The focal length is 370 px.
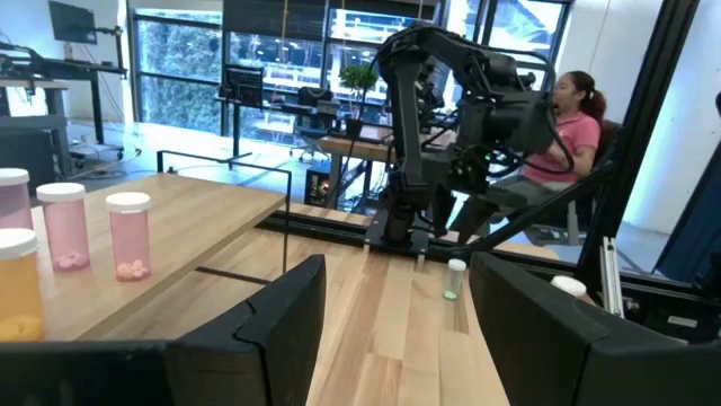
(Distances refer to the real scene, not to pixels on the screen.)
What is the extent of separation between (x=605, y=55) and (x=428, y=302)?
410.5 centimetres

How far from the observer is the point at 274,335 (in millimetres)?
64

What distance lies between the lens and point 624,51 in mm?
3485

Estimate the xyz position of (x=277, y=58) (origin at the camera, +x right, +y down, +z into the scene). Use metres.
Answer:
(-1.018, -1.741, 4.275)

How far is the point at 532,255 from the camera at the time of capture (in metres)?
0.764

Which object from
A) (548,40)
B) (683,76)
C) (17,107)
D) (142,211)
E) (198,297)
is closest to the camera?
(142,211)

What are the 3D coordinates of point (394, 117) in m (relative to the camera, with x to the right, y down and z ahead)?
(0.058, -0.167, 0.690)

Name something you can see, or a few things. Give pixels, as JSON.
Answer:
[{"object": "seated person", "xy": [569, 117]}]

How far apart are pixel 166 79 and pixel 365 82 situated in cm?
359.7

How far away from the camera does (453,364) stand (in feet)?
1.453

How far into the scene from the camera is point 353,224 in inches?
31.21

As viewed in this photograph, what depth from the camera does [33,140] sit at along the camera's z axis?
2.706 m

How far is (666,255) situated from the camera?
2.902 meters

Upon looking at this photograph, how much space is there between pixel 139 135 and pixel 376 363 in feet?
16.323

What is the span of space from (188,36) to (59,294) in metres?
5.055

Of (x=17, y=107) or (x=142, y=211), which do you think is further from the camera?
(x=17, y=107)

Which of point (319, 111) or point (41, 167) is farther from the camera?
point (319, 111)

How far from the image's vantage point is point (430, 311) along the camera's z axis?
0.546 metres
